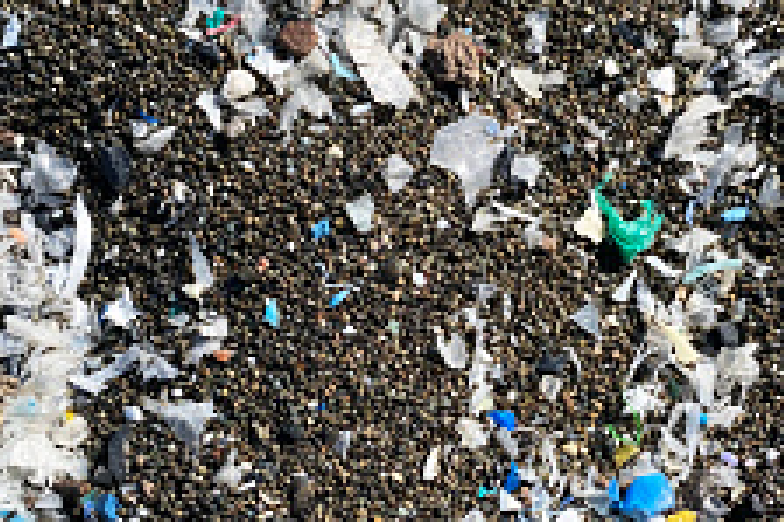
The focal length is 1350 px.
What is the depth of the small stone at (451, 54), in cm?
45.4
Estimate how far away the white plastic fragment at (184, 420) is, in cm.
43.5
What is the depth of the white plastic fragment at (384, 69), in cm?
45.1
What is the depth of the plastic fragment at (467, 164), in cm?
45.1
